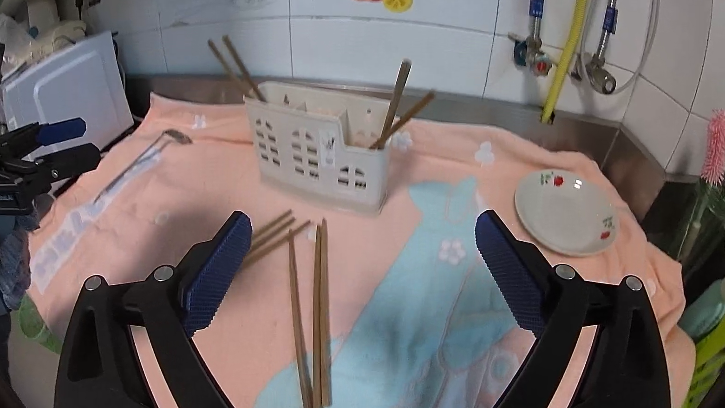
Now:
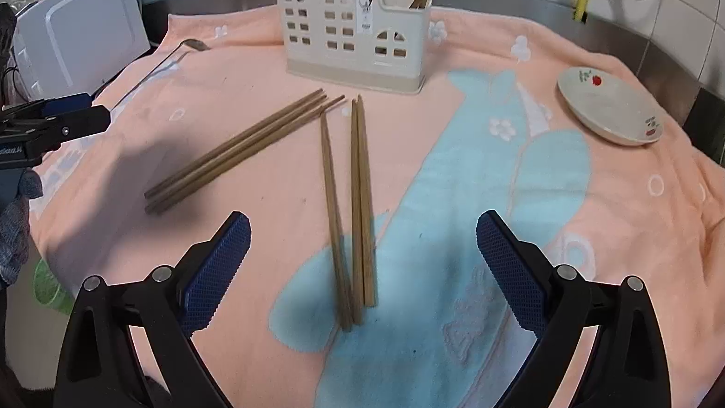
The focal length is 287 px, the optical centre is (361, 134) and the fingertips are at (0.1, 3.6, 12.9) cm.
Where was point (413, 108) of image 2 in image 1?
[372, 232]
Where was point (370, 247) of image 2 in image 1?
[326, 363]
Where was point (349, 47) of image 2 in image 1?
[314, 175]
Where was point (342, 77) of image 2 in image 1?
[309, 197]
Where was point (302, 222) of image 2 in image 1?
[274, 342]
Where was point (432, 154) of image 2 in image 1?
[383, 283]
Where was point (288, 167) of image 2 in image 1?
[261, 290]
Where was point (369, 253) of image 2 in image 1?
[326, 368]
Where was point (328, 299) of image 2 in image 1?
[295, 399]
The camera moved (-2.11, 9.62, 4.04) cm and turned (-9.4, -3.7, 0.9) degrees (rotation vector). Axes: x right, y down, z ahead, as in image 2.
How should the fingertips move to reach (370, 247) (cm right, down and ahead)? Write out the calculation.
In image 1: (326, 363)
Lens distortion: too large to triangulate
Depth by eye ≈ 19.1 cm
Right of the camera ≈ 0.6 cm
Down from the camera ≈ 7.9 cm
From the fingertips = (right, down, depth) − fingertips = (0.6, 7.9, 19.1) − (0.1, 3.6, 12.9) = (0.5, 4.3, 6.2) cm
Would the fingertips close on that exact spot? no
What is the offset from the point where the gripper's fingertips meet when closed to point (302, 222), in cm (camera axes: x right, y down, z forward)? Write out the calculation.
In image 1: (274, 342)
Lens distortion: too large to triangulate
Depth by eye ≈ 21.0 cm
Right of the camera ≈ -4.5 cm
Down from the camera ≈ 6.8 cm
From the fingertips = (right, down, depth) − fingertips = (-4.5, 6.8, 21.0) − (0.1, 3.6, 12.9) = (-4.6, 3.2, 8.1) cm
Would the fingertips close on that exact spot? no
